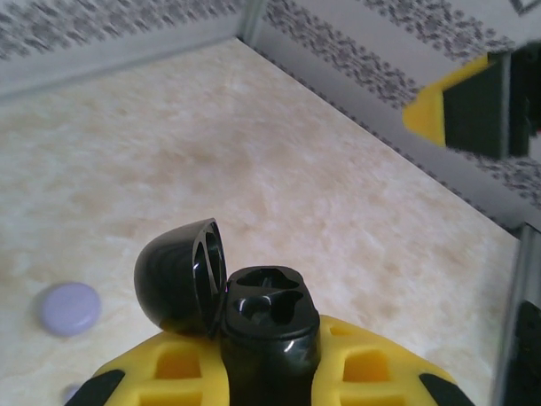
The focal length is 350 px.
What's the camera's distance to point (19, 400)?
About 27.6 centimetres
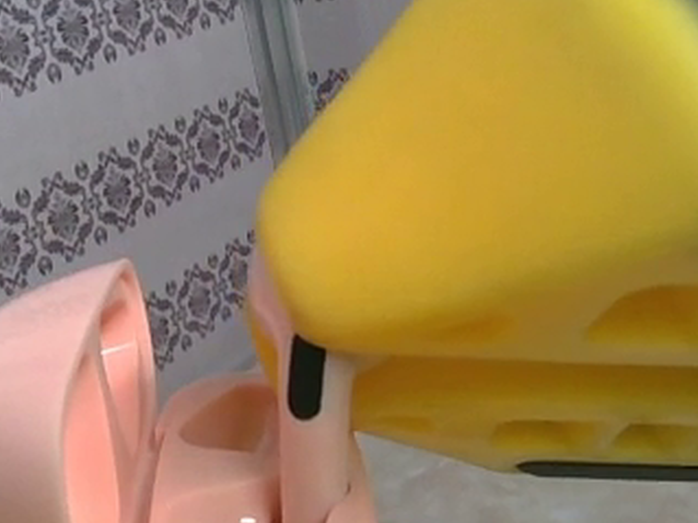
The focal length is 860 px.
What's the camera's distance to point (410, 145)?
About 6.6 centimetres
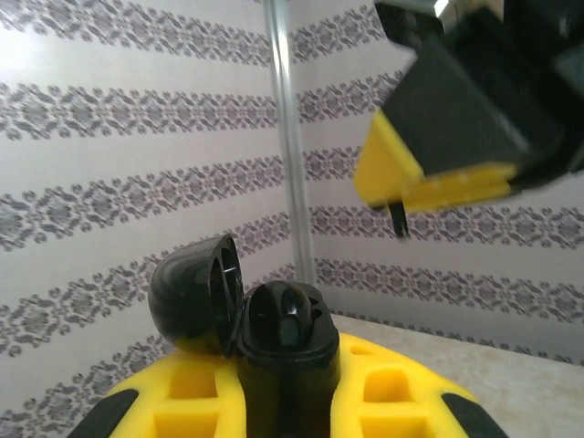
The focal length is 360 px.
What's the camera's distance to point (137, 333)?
About 58.8 centimetres
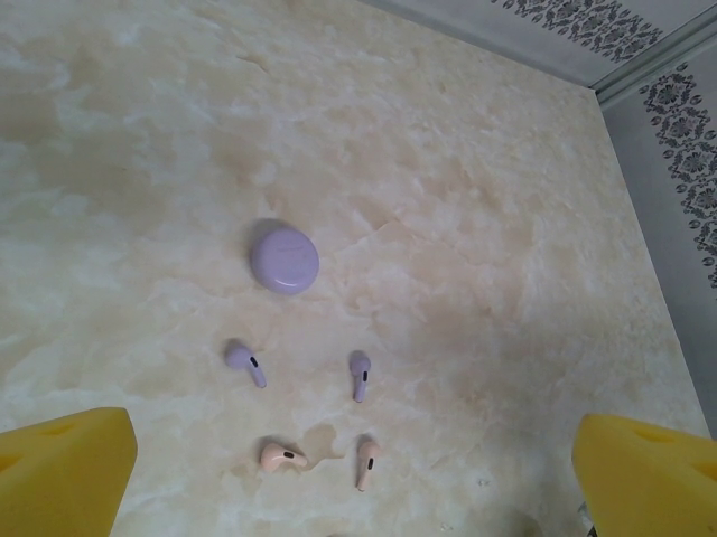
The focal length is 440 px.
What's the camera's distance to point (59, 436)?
About 7.6 centimetres
